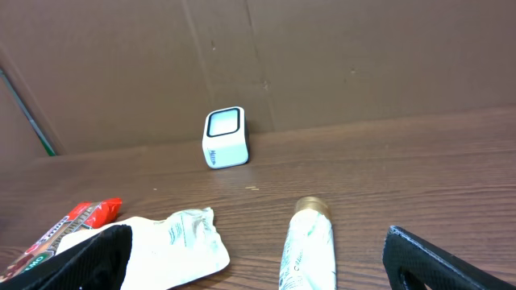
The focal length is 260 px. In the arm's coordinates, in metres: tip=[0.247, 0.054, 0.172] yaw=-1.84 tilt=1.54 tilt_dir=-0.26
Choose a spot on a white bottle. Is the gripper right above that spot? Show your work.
White bottle: pixel (307, 270)
Spot straight below the gripper: below the image
Offset right in the image ≈ 0.015 m
Offset up in the image ≈ 0.095 m
Image right, in the arm's axes = (cos(yaw), sin(yaw)) = (cos(-1.84), sin(-1.84)) = (-0.266, -0.964)
Image up, in the arm's axes = (-sin(yaw), cos(yaw)) = (0.964, -0.266)
Move = offset right × image right + offset up × image up = 0.015 × (-0.266, -0.964) + 0.095 × (0.964, -0.266) = (0.088, -0.040) m
New position = tip + move = (0.247, 0.054) + (0.088, -0.040) = (0.335, 0.014) m
Length of the move = √(0.088² + (-0.040)²) = 0.097 m
Lined up (within 0.02 m)? 0.097 ≥ 0.02, so no
